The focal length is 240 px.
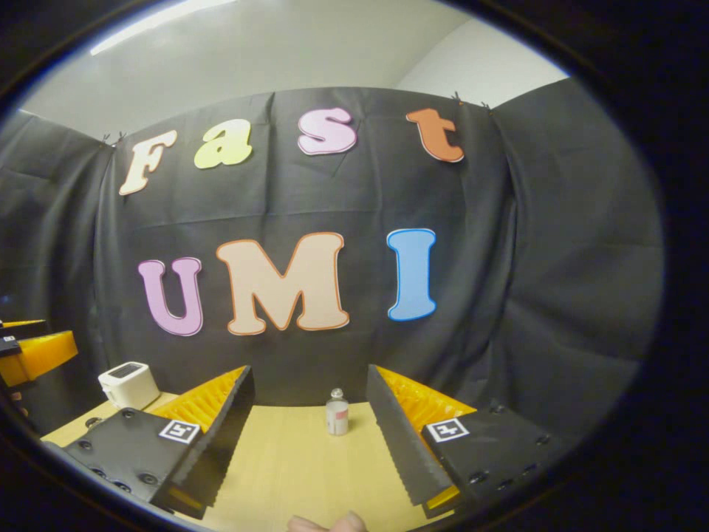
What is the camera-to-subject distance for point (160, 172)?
578mm

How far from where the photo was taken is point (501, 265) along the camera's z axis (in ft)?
2.580

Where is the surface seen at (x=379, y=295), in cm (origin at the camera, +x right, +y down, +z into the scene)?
(7.7, 9.7, 69.7)

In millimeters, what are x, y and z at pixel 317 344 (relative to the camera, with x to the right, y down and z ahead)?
(-105, 266, 663)

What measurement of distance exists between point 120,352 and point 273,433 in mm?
695

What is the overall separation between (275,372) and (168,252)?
560 mm

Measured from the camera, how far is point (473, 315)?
767mm

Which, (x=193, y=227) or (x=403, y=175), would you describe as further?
(x=403, y=175)

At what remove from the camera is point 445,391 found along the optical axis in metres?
0.745

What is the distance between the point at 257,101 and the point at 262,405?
1.295 metres

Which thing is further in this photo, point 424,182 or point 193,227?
point 424,182

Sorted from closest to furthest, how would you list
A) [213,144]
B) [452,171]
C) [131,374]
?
1. [131,374]
2. [213,144]
3. [452,171]

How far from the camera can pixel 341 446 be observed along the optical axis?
1.491ft

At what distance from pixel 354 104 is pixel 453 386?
1278 mm

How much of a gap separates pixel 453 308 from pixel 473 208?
0.404 meters

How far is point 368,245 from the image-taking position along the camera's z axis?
69.1 centimetres

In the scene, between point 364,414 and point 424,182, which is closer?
point 364,414

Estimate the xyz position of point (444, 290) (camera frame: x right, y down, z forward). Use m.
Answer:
(0.300, 0.086, 0.737)

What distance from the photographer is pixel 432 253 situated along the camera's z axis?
728mm

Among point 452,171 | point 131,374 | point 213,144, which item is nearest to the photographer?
point 131,374

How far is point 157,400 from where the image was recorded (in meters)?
0.487

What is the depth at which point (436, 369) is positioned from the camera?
2.416 ft

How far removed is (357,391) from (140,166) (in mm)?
1259
